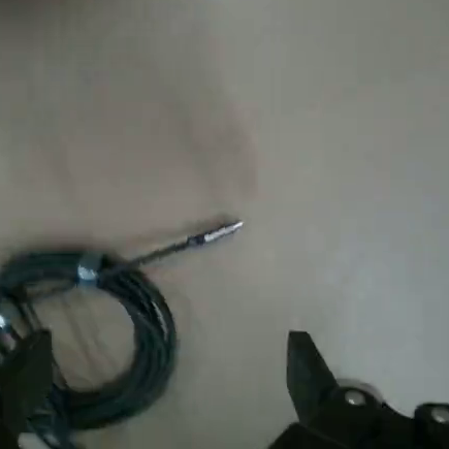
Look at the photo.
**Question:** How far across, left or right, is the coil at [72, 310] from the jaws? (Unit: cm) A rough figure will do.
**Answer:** 8 to the left

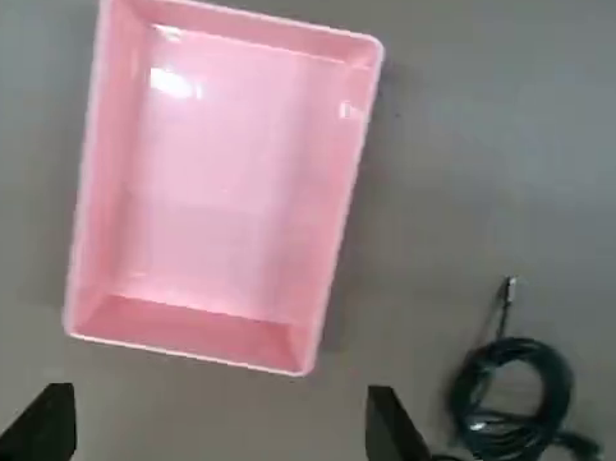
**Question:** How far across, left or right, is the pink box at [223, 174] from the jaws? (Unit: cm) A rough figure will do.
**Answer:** 3 to the left

